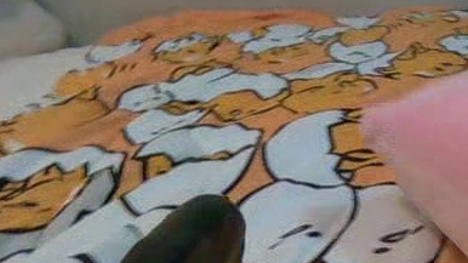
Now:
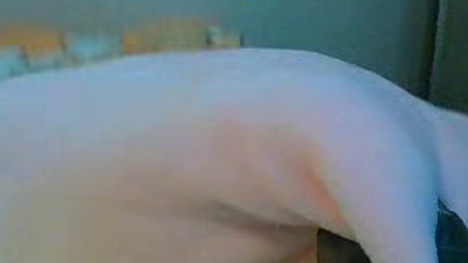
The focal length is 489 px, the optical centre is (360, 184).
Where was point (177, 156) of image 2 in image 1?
out of view
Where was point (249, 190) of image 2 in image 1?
out of view
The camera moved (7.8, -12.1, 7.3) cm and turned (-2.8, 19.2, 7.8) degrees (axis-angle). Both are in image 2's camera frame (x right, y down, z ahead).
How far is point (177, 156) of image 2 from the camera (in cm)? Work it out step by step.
Same point in image 1: out of view, so can't triangulate
Estimated depth ≈ 9.4 cm
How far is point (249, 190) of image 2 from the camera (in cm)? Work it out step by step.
Same point in image 1: out of view, so can't triangulate
Estimated depth ≈ 8.6 cm
